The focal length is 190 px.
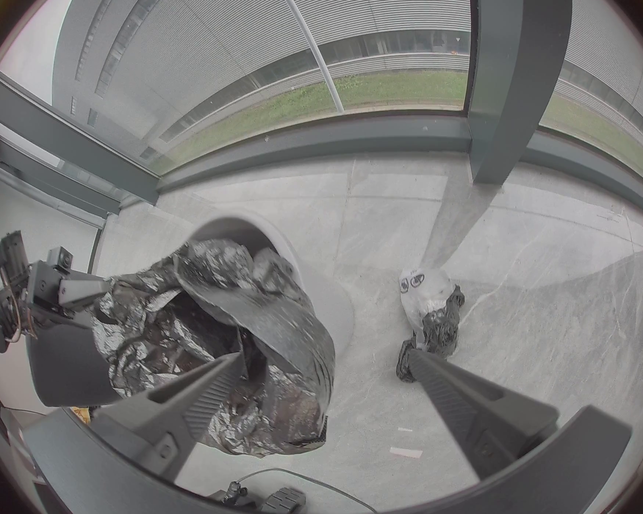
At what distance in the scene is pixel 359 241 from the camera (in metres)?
0.371

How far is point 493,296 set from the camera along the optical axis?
9.82 inches

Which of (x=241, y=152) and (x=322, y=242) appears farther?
(x=241, y=152)

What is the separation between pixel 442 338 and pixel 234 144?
0.752m

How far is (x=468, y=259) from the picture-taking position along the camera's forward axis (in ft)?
0.927

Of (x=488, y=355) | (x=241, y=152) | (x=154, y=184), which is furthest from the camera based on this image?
(x=154, y=184)

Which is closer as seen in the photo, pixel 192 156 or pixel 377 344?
pixel 377 344

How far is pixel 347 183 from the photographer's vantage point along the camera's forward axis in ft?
1.364

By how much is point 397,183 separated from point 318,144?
0.690 feet

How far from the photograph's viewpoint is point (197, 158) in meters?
0.654

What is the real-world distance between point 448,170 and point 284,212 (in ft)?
1.270

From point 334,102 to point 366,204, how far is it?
0.901 feet

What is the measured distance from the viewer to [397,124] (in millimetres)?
346

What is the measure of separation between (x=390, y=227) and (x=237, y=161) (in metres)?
0.501

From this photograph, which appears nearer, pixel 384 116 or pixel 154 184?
pixel 384 116

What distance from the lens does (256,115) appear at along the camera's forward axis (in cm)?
47.3

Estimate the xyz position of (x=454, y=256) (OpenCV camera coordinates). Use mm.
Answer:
(234, -2, 294)

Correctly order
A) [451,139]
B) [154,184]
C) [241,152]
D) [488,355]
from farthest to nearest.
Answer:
[154,184]
[241,152]
[451,139]
[488,355]

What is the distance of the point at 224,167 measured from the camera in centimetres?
57.7

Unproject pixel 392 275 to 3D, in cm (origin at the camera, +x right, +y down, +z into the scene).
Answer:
(12.8, 3.3, 33.0)

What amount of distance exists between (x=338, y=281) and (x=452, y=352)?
229 millimetres

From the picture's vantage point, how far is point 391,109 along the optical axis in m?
0.346

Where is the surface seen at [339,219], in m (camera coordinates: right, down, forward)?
(0.038, -0.079, 0.399)
